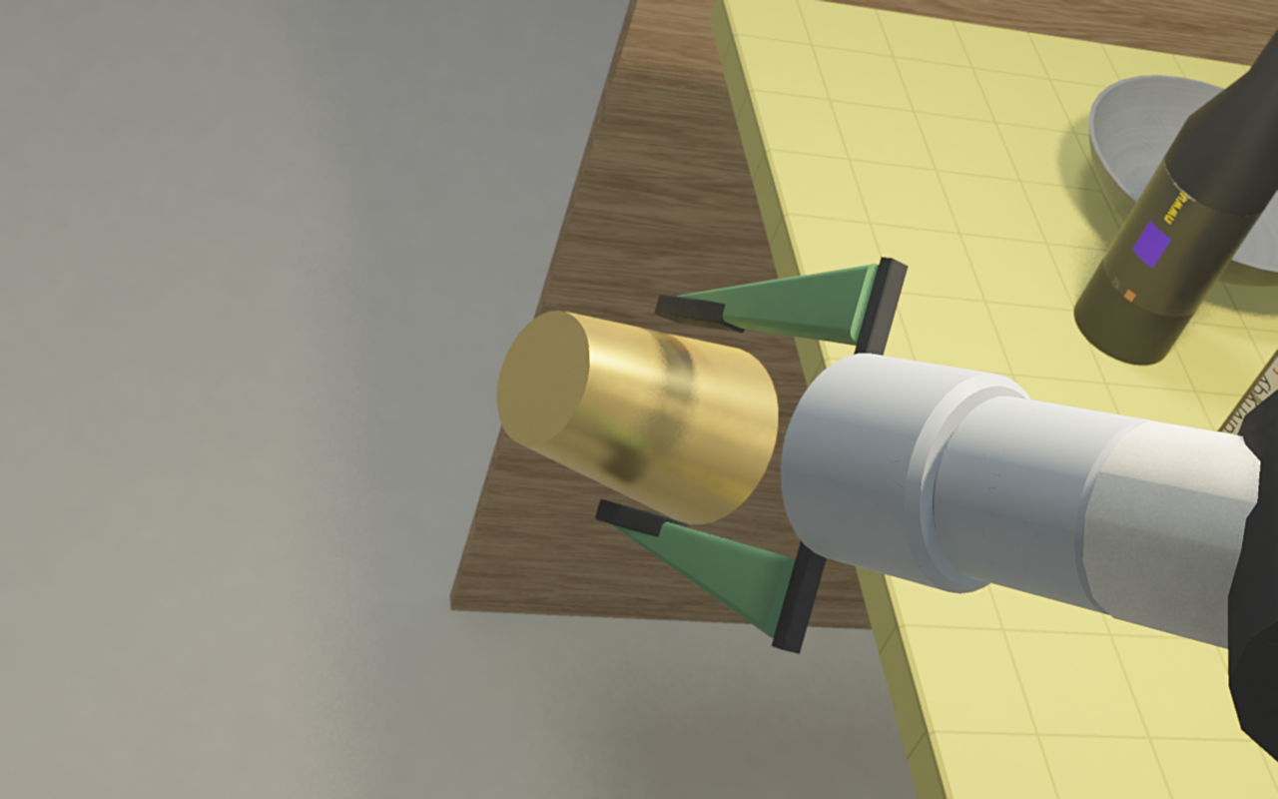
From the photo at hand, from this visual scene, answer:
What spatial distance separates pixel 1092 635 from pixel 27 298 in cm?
151.4

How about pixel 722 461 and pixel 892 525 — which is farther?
pixel 722 461

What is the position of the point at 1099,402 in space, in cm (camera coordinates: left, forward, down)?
(-25.6, 97.4, 0.2)

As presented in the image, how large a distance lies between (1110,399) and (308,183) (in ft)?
4.946

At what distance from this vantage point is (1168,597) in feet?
1.512

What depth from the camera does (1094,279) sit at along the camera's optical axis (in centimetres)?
100.2

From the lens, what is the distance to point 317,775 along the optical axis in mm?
1704

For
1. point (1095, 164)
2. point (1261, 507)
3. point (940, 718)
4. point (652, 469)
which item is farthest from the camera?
point (1095, 164)

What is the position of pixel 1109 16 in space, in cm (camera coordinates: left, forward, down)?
(-37.7, 140.5, -30.6)

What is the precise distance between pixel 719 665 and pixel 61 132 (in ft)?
3.549

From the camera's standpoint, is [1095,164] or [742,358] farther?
[1095,164]

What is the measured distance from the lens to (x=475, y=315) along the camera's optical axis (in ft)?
7.217

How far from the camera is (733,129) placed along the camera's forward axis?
4.722 ft

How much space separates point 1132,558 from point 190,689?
1.413m

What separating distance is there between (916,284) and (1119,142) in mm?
218

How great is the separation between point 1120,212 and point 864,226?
6.34 inches

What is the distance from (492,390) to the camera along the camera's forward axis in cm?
211.9

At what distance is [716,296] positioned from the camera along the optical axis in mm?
633

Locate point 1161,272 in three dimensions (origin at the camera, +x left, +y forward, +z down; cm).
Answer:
(-28.5, 95.8, -6.9)

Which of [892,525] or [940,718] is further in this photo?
[940,718]

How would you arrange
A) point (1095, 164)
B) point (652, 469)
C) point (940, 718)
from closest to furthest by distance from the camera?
point (652, 469) < point (940, 718) < point (1095, 164)

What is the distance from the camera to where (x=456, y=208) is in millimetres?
2330

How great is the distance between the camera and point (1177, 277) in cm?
95.7
